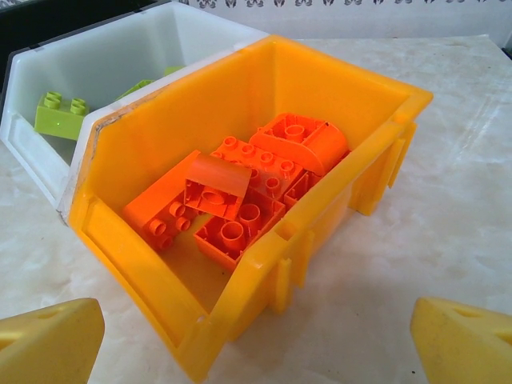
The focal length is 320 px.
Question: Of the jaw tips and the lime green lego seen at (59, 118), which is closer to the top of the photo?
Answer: The lime green lego seen at (59, 118).

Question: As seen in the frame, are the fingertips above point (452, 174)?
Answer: No.

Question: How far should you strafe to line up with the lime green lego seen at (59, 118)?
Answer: 5.5 inches to the left.

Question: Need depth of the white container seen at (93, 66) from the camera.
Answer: Around 9.9 inches.

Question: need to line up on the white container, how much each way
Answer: 5.2 inches to the left, then 2.2 inches up.

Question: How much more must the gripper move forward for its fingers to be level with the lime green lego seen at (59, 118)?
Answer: Around 6.1 inches.

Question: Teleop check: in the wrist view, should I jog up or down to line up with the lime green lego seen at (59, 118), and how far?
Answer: 1.0 inches up.

